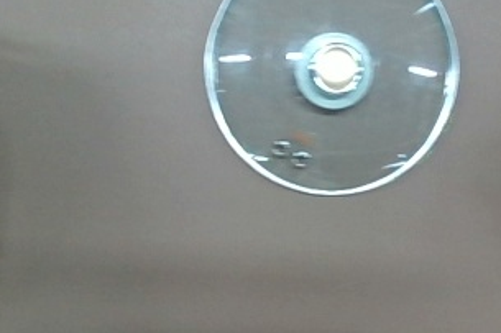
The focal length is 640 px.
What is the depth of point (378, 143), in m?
0.630
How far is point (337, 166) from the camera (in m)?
0.631
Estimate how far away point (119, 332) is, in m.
0.643
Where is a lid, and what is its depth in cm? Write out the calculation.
Position in the image: (332, 56)
Endpoints: (206, 68), (457, 68)
Apparent size = 457 - 206 = 251 px
Actual size ≈ 24.4 cm
Distance from the camera = focal length × actual size / apparent size = 640 × 24.4 / 251 = 62.2 cm
